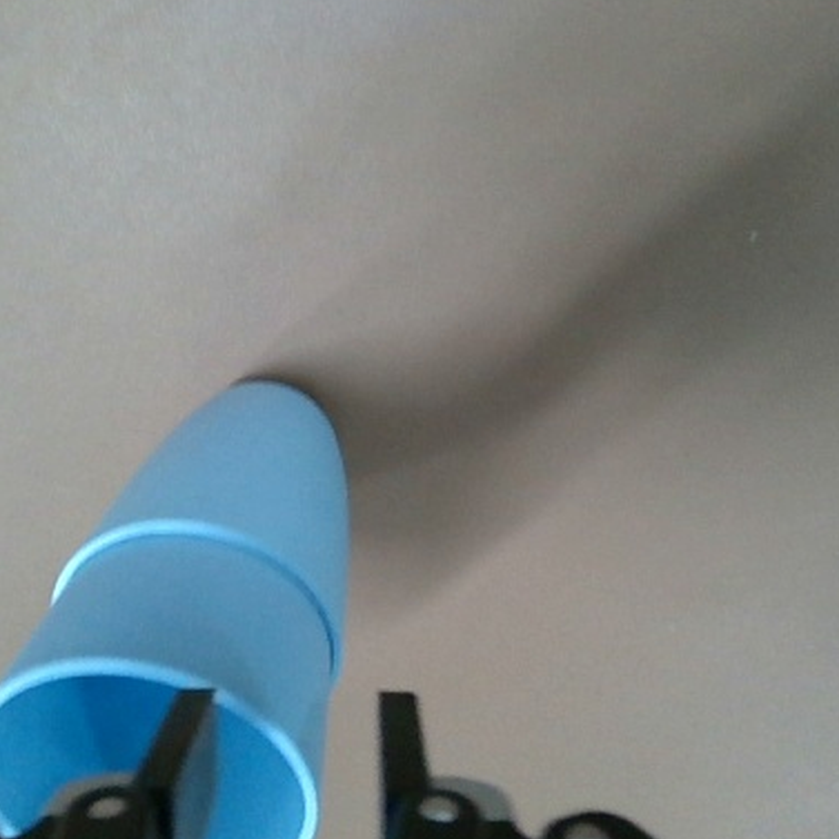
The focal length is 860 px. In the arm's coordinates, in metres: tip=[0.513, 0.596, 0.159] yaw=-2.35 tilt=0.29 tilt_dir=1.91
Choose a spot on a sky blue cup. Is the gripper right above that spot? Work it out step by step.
Sky blue cup: pixel (205, 581)
Spot straight below the gripper: (310, 704)
Gap right in the image ~ -0.025 m
Gap up in the image ~ 0.017 m
Image right, in the arm's axes = (cos(yaw), sin(yaw)) = (cos(-2.35), sin(-2.35)) = (-0.703, -0.711)
Image up, in the arm's axes = (-sin(yaw), cos(yaw)) = (0.711, -0.703)
Move = gap right * image right + gap up * image up = -0.025 * (-0.703, -0.711) + 0.017 * (0.711, -0.703) = (0.030, 0.006) m
Target = tip + move = (0.513, 0.596) + (0.030, 0.006) = (0.543, 0.602) m
Length of the move = sqrt(0.030**2 + 0.006**2) = 0.031 m
Lined up (within 0.02 m)? 0.031 >= 0.02, so no
